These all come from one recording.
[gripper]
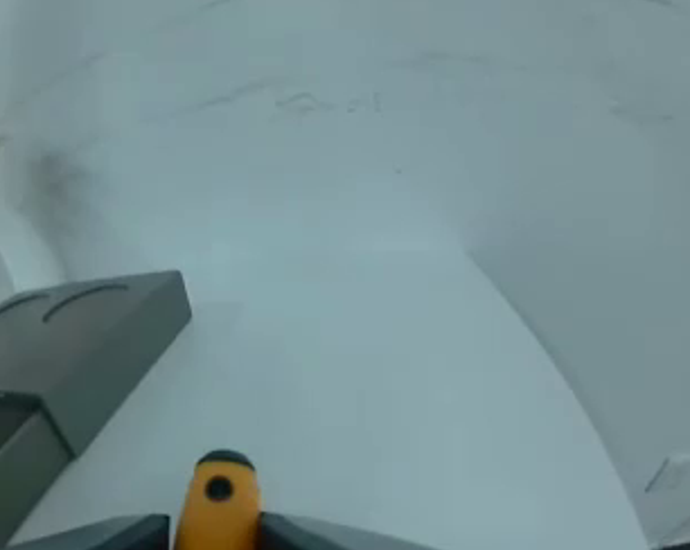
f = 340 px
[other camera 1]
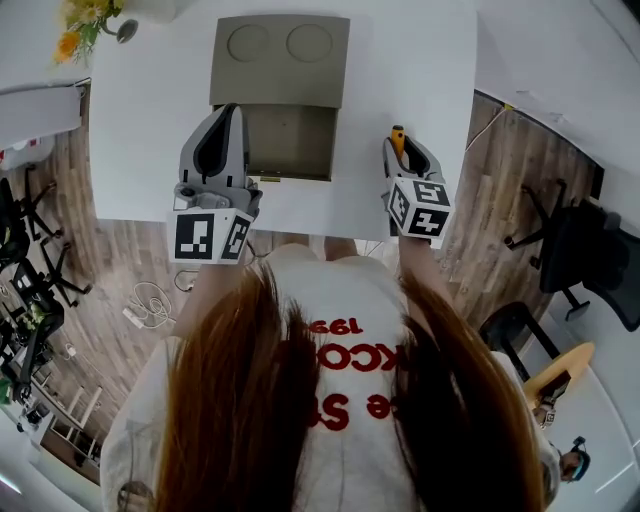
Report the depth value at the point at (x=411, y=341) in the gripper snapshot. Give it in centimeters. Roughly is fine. About 27cm.
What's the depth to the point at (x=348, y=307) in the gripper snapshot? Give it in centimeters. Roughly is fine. About 32cm.
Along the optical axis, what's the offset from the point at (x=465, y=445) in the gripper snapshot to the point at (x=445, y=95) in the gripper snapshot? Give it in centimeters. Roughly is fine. About 19cm.
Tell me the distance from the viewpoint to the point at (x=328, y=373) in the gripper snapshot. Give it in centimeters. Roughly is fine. About 24cm.
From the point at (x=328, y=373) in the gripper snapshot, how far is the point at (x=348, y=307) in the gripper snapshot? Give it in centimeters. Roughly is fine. About 9cm.
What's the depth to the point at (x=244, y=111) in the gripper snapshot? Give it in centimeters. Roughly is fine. About 37cm.
